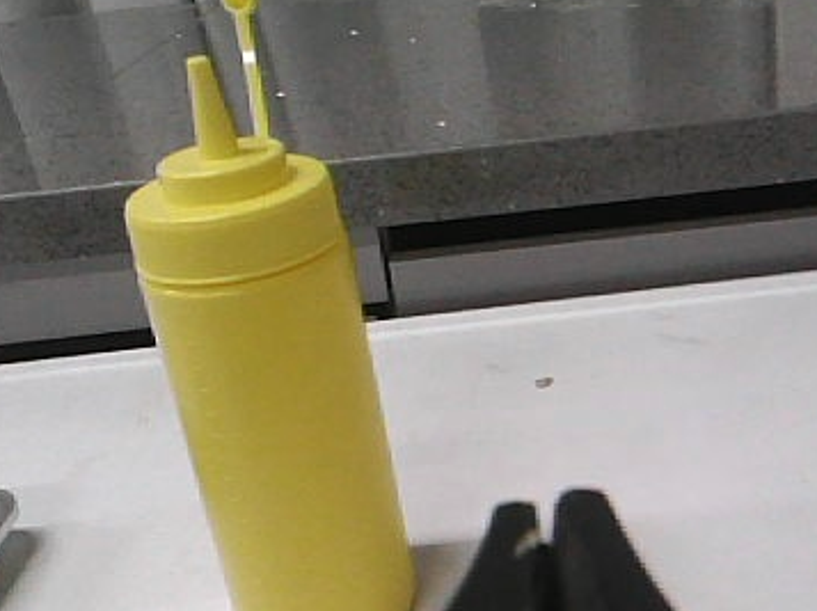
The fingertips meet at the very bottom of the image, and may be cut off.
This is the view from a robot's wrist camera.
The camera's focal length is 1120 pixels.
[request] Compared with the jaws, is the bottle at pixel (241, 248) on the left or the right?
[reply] Left
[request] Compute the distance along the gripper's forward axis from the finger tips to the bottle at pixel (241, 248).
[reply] About 197 millimeters
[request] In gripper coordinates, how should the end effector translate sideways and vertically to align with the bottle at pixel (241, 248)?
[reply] 89 millimeters left and 32 millimeters down
